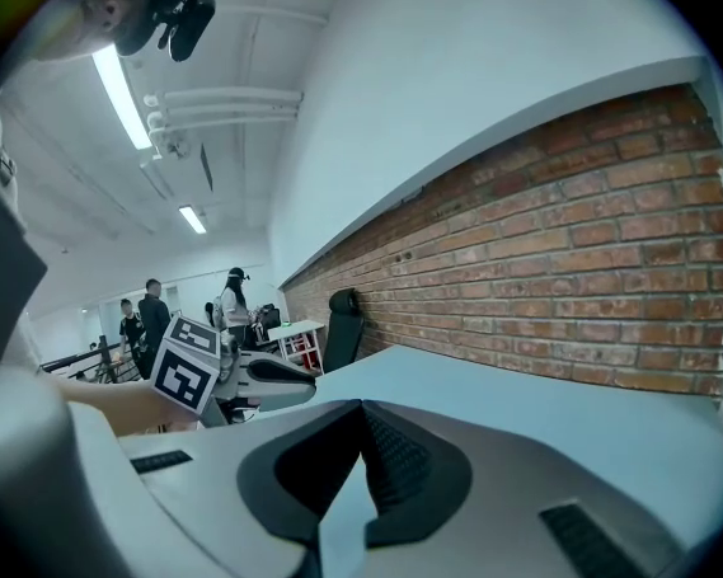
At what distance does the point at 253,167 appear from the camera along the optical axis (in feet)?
7.524

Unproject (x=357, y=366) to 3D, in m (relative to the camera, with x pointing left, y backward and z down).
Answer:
(0.017, -0.815, 0.349)

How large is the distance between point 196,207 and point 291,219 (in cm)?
242.9

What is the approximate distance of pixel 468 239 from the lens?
562 millimetres

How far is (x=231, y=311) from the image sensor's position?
2.112m

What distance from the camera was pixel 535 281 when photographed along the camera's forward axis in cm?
40.5

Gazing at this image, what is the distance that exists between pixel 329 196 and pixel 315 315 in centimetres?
152.1

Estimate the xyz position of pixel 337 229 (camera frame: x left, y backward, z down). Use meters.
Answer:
(0.137, -1.058, -0.340)

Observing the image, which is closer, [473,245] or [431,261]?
[473,245]

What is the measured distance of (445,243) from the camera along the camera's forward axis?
64.0 centimetres

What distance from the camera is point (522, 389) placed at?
0.382 meters

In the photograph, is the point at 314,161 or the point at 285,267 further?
the point at 285,267

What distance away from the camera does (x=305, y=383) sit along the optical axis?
0.228 meters

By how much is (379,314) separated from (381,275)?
0.237 meters

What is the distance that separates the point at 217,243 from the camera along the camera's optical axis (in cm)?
375.7

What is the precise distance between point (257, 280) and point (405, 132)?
4428 millimetres

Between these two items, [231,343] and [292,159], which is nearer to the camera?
[231,343]
